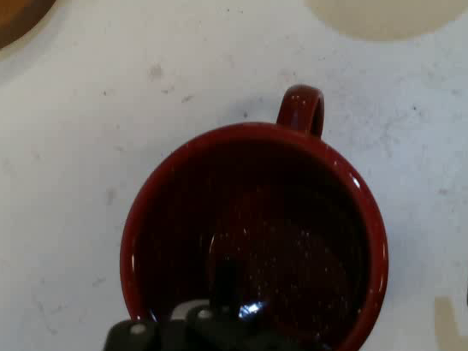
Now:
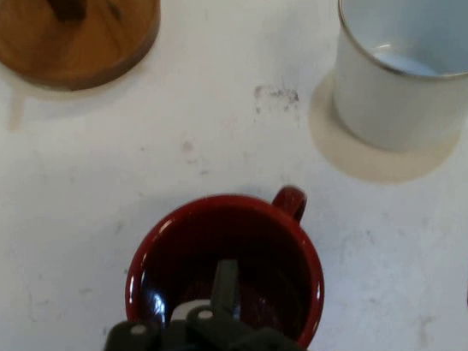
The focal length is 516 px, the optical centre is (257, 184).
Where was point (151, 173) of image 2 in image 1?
[125, 119]
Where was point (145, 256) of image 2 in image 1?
[133, 244]
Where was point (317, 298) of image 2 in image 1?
[375, 231]
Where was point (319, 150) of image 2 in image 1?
[320, 20]
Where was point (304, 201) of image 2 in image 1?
[320, 100]
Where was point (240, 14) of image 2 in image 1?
out of view
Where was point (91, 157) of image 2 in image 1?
[50, 123]
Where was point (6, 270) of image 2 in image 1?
[4, 285]
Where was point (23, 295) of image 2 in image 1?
[33, 307]
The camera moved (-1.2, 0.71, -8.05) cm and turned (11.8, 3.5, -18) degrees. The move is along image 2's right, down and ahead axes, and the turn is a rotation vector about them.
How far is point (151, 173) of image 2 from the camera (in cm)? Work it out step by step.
In image 1: (125, 119)
Lens distortion: small
With the camera's turn undone = (125, 119) rotated by (-11.8, -3.5, 18) degrees = (103, 181)
Parallax in x = 103 − 151 = -48 px
Pixels from centre = 103 − 257 = -154 px
Depth = (focal length × move right − pixels from centre × move ahead) / parallax = (516 × (-1.2) − (-154) × (-8.05)) / (-48) = (-619.2 − 1239.7) / (-48) = -1858.9 / (-48) = 38.7 cm
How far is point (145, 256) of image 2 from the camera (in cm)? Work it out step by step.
In image 1: (133, 244)
Lens distortion: small
With the camera's turn undone = (133, 244) rotated by (-11.8, -3.5, 18) degrees = (64, 306)
Parallax in x = 64 − 145 = -81 px
Pixels from centre = 64 − 257 = -193 px
Depth = (focal length × move right − pixels from centre × move ahead) / parallax = (516 × (-1.2) − (-193) × (-8.05)) / (-81) = (-619.2 − 1553.65) / (-81) = -2172.85 / (-81) = 26.8 cm
